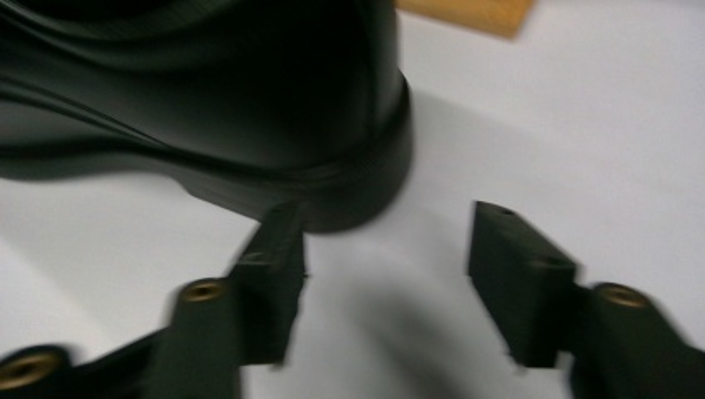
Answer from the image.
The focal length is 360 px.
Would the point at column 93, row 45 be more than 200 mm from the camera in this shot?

no

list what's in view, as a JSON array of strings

["black shoe or boot", "black gripper fingers", "white surface", "light brown wood-like piece"]

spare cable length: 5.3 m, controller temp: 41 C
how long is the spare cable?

The spare cable is 5.3 m long.

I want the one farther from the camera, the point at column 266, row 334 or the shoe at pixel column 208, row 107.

shoe at pixel column 208, row 107

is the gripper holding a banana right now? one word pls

No

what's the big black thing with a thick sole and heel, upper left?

It looks like a black shoe or boot.

